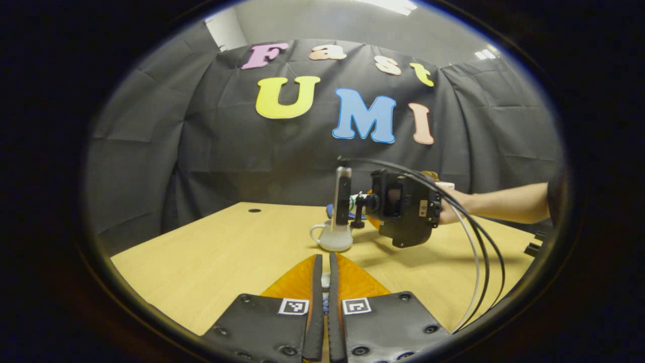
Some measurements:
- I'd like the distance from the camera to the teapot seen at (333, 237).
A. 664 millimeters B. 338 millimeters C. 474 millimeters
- B.
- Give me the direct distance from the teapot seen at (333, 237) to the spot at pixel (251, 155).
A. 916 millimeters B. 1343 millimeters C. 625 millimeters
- C.
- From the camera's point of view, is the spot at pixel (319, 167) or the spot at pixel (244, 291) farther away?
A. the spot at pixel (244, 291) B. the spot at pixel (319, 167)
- B.
